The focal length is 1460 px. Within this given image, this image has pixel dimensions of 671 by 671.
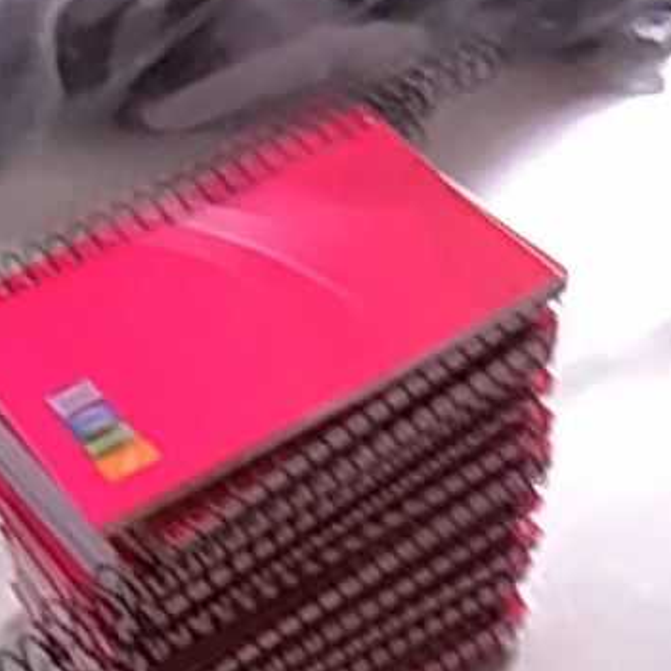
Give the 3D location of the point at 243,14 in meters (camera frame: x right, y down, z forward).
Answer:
(-0.038, -0.134, 0.616)

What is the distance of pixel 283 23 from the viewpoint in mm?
621

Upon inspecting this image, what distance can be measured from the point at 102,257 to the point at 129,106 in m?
0.259

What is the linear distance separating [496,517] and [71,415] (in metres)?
0.137

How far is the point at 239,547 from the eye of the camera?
13.26 inches

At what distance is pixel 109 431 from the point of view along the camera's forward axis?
32.8 cm

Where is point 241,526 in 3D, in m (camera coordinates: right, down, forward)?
(-0.021, 0.044, 0.332)

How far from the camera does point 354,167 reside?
385 millimetres

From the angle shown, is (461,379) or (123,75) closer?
(461,379)

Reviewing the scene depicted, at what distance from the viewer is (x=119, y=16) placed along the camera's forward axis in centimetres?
59.7

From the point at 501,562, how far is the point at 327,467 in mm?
102

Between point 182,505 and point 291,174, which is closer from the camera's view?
point 182,505

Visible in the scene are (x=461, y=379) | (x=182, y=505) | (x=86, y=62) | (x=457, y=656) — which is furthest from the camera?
(x=86, y=62)

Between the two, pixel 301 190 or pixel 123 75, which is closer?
pixel 301 190

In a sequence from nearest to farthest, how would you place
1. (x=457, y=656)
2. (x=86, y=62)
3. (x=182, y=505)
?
1. (x=182, y=505)
2. (x=457, y=656)
3. (x=86, y=62)

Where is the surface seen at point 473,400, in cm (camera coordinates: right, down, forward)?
(3.5, 1.6, 37.0)

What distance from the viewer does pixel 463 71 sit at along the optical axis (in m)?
0.423

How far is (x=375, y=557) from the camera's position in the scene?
0.382 metres

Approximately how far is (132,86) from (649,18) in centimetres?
22.9

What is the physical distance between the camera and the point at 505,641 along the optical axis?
44.8cm

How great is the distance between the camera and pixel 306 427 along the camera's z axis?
33.4cm

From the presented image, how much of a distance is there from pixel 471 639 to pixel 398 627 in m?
0.036

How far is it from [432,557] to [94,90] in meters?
0.291
